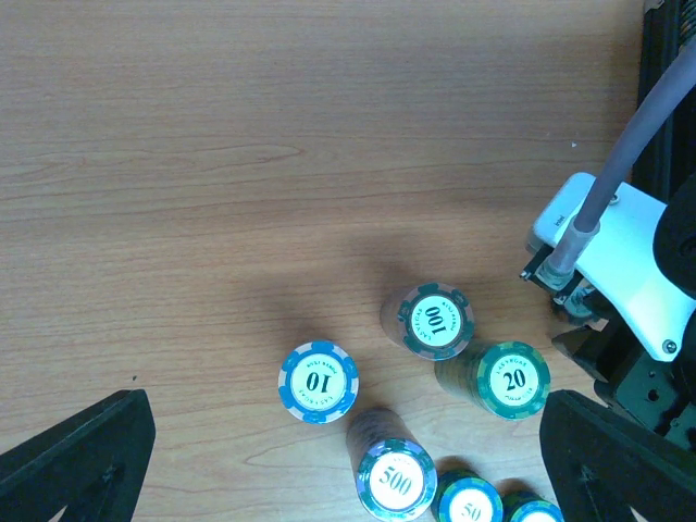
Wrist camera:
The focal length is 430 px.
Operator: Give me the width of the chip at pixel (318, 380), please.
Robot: 39 mm
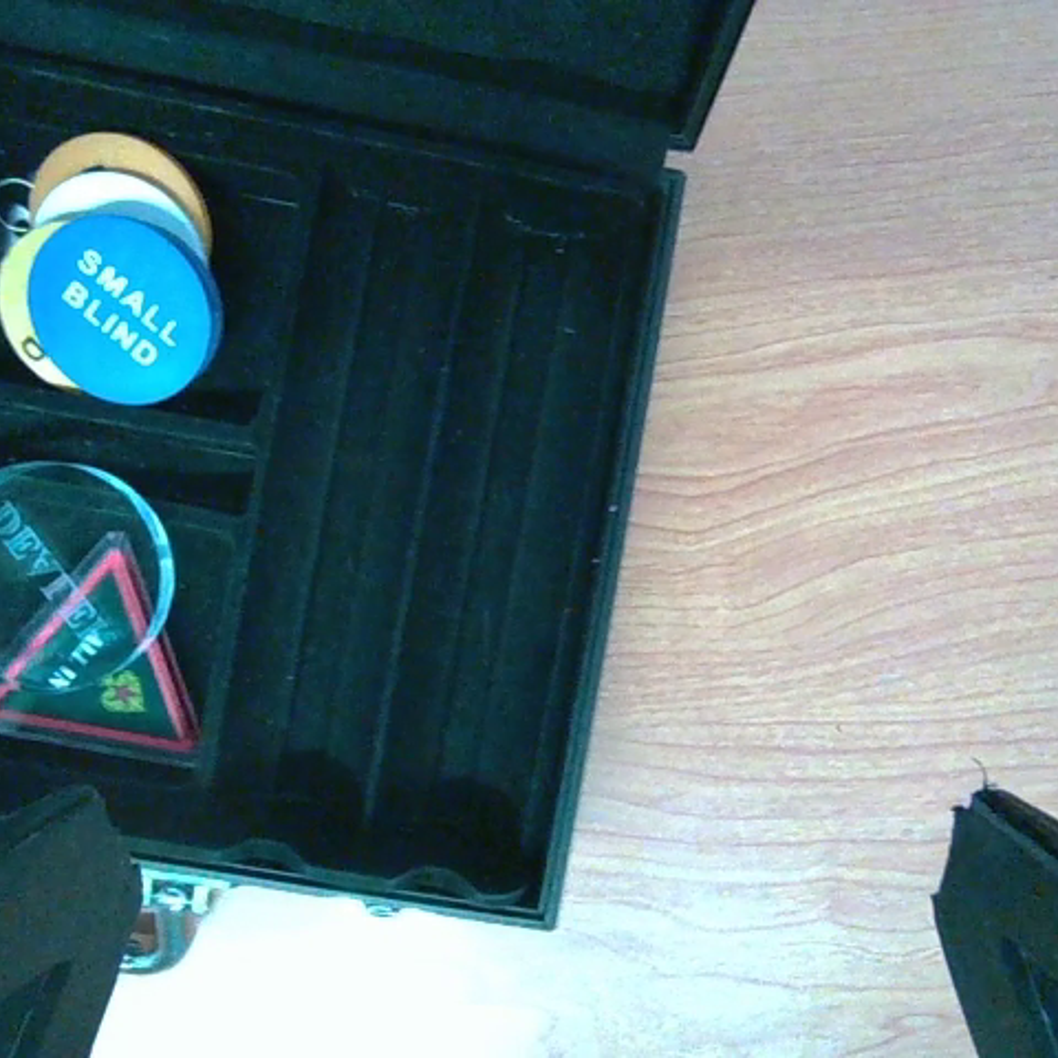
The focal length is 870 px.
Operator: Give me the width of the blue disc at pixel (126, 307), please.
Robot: 47 mm
